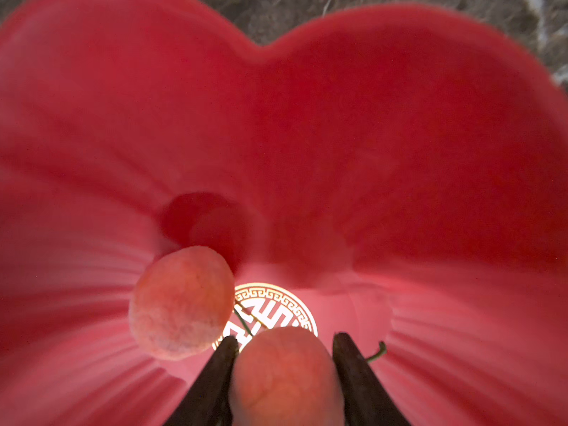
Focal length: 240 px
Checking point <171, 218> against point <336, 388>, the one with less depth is point <336, 388>.
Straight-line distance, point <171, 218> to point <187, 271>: 28 mm.
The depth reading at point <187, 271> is 97 mm.
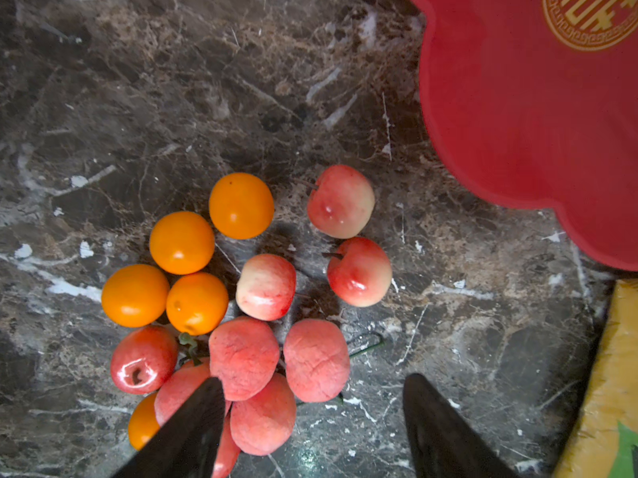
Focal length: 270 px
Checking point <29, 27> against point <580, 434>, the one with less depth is point <29, 27>.
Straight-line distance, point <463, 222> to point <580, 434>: 159 mm.
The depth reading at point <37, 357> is 180 mm.
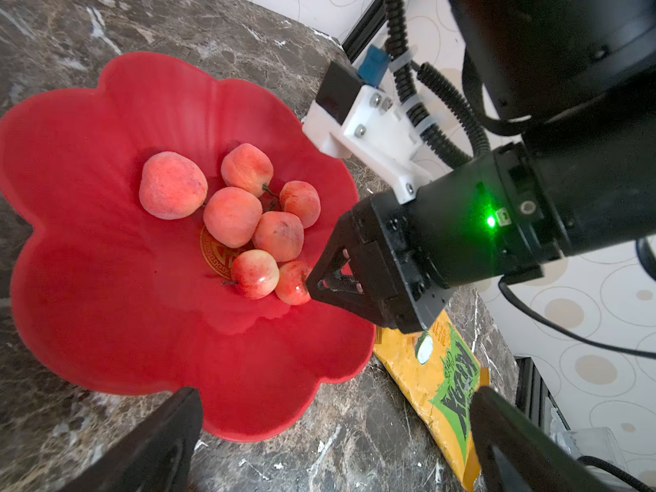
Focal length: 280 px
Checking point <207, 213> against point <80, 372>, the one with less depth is point <80, 372>.
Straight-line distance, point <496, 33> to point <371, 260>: 93 mm.
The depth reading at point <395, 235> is 134 mm.
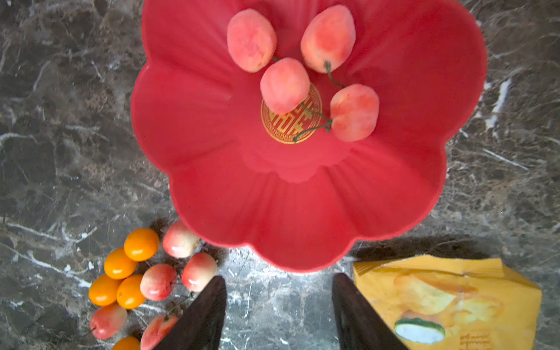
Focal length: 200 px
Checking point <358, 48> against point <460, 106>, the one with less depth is point <460, 106>.
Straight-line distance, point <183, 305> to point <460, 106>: 331 mm.
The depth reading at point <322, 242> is 164 mm.
